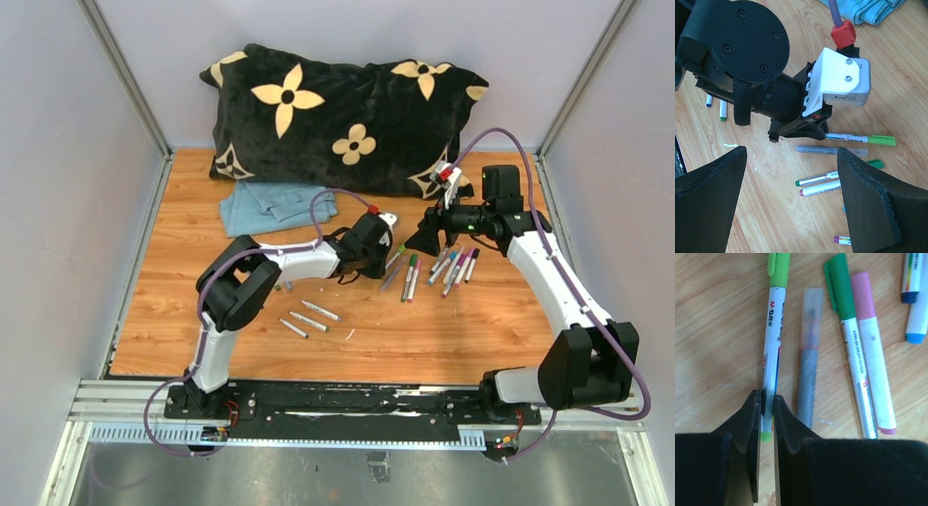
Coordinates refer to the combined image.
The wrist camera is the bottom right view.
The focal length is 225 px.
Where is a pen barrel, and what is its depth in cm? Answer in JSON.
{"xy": [772, 345], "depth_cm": 13.8}
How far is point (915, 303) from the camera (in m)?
0.162
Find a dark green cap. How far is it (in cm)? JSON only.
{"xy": [838, 279], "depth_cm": 14.2}
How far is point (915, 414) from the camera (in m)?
0.188
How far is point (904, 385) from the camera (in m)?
0.180
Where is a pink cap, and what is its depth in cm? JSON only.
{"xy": [863, 293], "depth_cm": 14.7}
